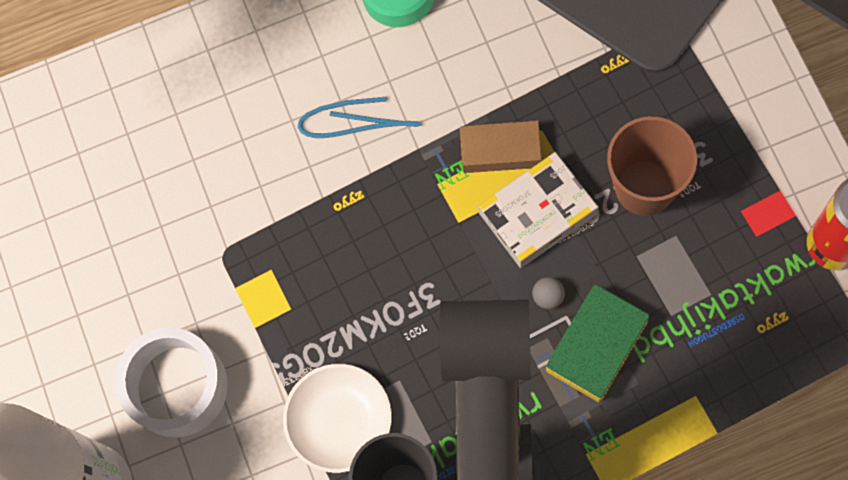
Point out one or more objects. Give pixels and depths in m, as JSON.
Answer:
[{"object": "bowl", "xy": [334, 415], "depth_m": 1.365}]

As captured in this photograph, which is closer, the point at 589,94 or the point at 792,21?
the point at 589,94

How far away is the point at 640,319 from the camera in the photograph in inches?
52.95

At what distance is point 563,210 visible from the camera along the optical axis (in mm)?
1379

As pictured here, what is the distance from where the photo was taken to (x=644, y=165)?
1409mm

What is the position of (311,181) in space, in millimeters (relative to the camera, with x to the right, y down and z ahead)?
(-110, -57, 1435)

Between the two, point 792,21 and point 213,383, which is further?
point 792,21

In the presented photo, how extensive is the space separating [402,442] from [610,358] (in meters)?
0.21

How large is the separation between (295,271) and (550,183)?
0.848 ft

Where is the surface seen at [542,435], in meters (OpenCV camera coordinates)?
(0.109, 0.180, 1.351)

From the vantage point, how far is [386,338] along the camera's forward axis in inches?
54.55

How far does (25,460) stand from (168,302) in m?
0.32

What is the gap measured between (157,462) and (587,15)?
1.969 feet

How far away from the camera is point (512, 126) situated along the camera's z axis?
4.615ft

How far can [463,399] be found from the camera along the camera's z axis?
103.0 centimetres

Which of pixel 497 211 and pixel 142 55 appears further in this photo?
pixel 142 55

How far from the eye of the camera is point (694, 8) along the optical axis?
1.44 metres

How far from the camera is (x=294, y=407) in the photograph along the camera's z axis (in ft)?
4.46
